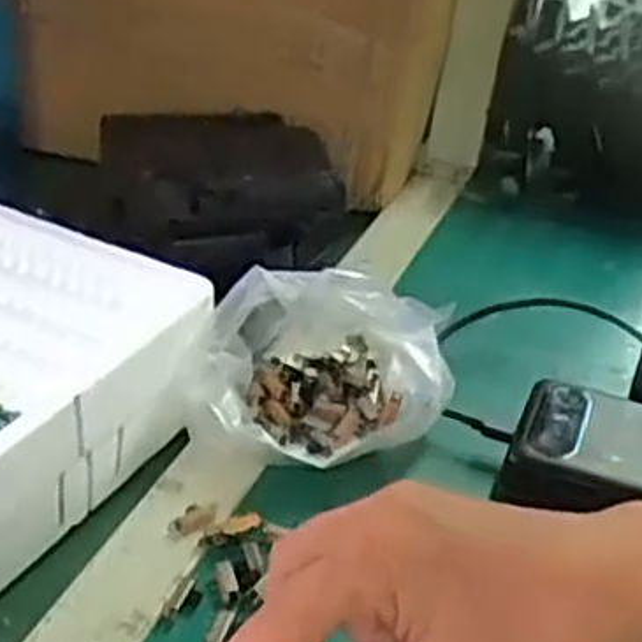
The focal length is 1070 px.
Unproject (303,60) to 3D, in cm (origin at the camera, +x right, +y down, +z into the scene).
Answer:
(-1.1, -16.3, 68.0)

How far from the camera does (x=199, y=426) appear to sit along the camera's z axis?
0.474 metres

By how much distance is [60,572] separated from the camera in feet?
1.384

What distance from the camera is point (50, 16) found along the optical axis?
68.6cm

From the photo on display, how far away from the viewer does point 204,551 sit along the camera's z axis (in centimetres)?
41.7

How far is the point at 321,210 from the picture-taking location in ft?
1.771

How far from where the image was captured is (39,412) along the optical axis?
1.344 ft

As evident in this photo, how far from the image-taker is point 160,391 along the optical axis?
47.1 centimetres

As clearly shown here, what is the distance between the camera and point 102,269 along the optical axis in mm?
501

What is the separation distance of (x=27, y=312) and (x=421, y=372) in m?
0.182

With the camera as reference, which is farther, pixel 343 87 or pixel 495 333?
pixel 343 87

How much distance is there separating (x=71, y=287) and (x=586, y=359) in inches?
10.45

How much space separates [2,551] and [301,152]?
0.313 m

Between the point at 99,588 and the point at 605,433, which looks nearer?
the point at 99,588

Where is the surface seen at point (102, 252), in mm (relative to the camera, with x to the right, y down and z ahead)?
(-102, -32, 504)

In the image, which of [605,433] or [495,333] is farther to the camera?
[495,333]

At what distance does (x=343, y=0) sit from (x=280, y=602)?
16.43 inches

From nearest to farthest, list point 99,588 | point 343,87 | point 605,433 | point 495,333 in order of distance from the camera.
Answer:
1. point 99,588
2. point 605,433
3. point 495,333
4. point 343,87

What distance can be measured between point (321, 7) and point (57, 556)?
37.4 cm

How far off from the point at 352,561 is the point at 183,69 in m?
0.459

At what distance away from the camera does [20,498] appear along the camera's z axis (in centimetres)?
40.2

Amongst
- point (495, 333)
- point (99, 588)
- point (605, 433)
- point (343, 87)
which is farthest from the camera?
point (343, 87)

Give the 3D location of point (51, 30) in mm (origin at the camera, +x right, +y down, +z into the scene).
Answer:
(-172, -185, 692)
